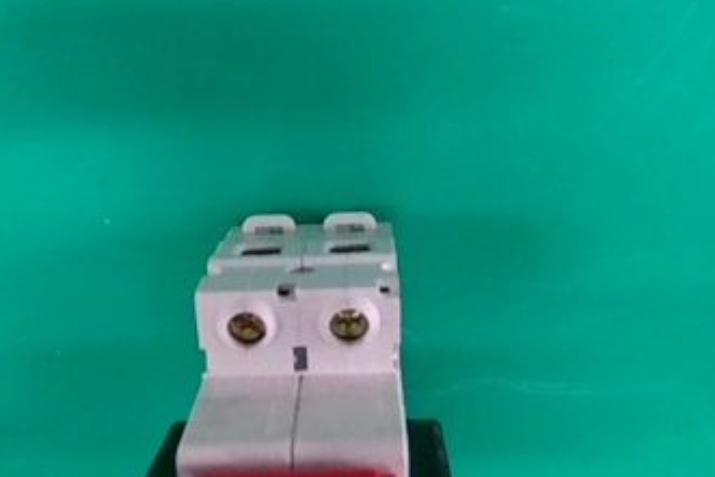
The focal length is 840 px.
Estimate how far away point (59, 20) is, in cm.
17.8
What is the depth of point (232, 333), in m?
0.152
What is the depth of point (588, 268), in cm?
19.2
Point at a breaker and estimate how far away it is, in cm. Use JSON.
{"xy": [294, 443], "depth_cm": 13.6}
